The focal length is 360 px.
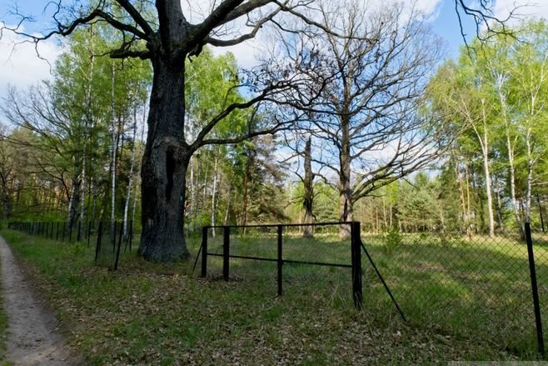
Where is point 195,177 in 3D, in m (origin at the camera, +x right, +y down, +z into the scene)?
(-6.23, -0.47, 28.47)

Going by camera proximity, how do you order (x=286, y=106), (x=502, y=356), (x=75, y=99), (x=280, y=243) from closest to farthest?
(x=502, y=356) < (x=280, y=243) < (x=286, y=106) < (x=75, y=99)

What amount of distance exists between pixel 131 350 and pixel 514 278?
738cm

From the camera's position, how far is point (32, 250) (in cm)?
1637

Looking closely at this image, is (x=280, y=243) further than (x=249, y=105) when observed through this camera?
No

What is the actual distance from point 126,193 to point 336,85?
16381 mm

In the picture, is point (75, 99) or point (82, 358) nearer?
point (82, 358)

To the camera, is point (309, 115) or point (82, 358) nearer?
point (82, 358)

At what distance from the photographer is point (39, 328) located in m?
6.01

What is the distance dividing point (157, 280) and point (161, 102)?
487 centimetres

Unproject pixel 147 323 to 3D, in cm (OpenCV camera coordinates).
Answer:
(-187, 206, 542)

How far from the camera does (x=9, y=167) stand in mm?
40824

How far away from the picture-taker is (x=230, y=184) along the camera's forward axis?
95.6 ft

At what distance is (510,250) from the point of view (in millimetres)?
5675

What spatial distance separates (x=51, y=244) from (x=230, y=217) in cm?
1490

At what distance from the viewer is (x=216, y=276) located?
27.7 feet

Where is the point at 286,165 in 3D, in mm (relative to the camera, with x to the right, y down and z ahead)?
(686, -1046, 20342)

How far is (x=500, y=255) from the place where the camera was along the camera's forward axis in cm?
646

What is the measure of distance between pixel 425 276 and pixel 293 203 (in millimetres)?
21278

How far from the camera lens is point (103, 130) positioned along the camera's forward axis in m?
20.9

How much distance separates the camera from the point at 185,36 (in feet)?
32.8

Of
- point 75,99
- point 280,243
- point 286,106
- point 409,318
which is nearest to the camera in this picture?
point 409,318

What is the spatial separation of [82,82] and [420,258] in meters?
19.4
